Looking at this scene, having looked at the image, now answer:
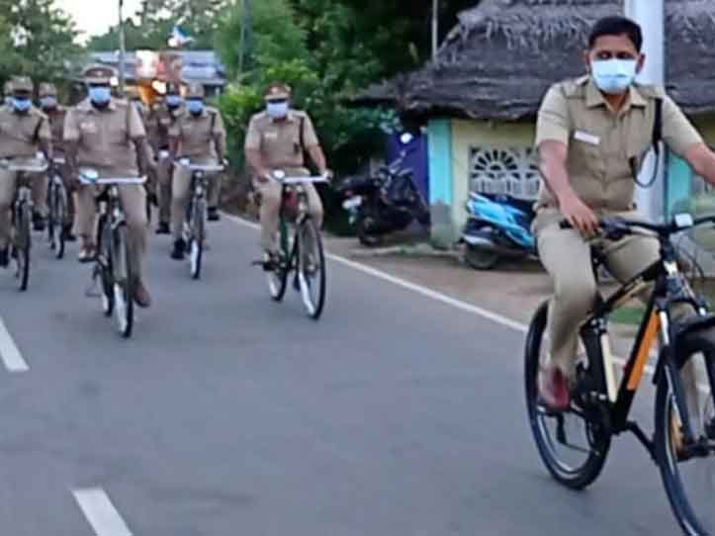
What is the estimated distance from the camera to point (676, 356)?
6.88 metres

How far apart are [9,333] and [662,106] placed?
286 inches

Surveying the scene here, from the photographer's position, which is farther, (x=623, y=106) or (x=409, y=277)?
(x=409, y=277)

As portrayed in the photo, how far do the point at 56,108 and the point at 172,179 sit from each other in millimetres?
3993

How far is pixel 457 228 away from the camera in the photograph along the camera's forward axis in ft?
70.5

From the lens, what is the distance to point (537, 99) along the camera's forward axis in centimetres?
2026

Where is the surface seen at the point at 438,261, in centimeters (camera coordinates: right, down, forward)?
(91, -7, 2032)

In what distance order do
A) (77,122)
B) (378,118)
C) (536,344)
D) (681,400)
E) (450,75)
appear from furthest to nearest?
(378,118)
(450,75)
(77,122)
(536,344)
(681,400)

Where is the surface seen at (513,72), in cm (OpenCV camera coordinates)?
(178, -223, 2067)

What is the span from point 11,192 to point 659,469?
1111 centimetres

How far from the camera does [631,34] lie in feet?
24.9

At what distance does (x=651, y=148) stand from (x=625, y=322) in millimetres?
4580

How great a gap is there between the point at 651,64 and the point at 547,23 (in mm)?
5274

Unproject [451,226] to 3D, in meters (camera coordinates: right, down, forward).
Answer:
(1.11, -0.49, 21.52)

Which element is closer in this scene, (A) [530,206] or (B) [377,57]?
(A) [530,206]

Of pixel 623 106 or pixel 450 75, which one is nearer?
pixel 623 106

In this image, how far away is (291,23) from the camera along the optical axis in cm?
3499

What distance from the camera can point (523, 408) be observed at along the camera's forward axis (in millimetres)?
10225

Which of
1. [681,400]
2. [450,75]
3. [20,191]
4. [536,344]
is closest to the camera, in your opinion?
[681,400]

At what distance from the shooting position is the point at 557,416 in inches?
318

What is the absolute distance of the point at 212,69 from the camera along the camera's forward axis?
247ft

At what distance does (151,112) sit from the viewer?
2659 cm

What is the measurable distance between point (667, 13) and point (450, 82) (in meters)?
2.57
